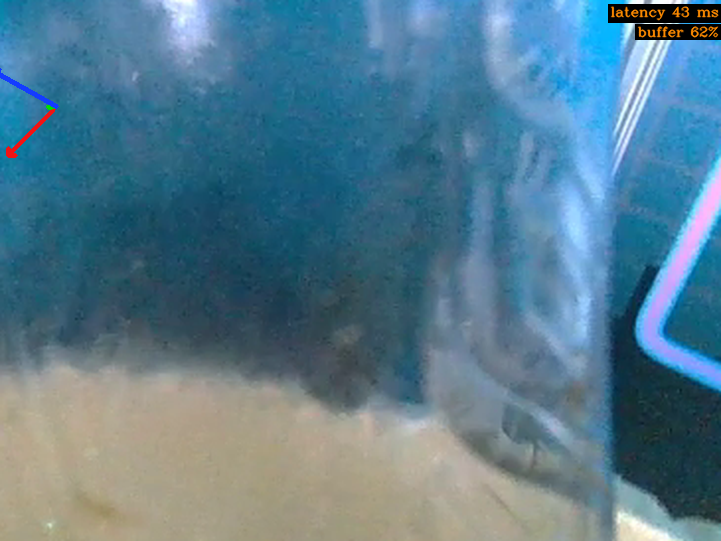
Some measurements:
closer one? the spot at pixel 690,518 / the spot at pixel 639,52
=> The spot at pixel 639,52
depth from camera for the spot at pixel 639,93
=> Approximately 509 millimeters
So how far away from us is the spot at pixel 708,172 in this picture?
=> Approximately 507 millimeters
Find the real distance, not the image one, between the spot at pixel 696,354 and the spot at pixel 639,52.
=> Approximately 200 millimeters
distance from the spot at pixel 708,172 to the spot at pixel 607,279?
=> Approximately 91 millimeters
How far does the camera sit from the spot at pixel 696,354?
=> Approximately 539 millimeters
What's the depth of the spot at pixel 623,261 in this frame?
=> Approximately 548 millimeters
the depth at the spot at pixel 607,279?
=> Approximately 550 millimeters
